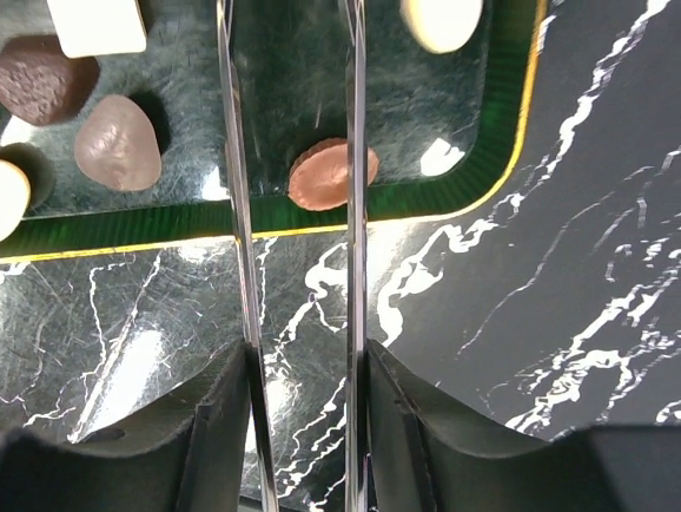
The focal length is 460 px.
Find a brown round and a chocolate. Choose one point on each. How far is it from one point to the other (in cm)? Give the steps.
Brown round: pixel (318, 188), depth ≈ 18.6 cm
Chocolate: pixel (43, 87), depth ≈ 15.8 cm
Difference in the image plane ≈ 10.0 cm
Depth difference = 18.6 - 15.8 = 2.8 cm
Total distance = sqrt(difference in the image plane^2 + depth difference^2) = sqrt(10.0^2 + 2.8^2) = 10.4 cm
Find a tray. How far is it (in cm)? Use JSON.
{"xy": [445, 115], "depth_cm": 19.2}
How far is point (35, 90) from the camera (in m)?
0.16
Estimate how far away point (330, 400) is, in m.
0.28
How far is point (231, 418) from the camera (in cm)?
10.9
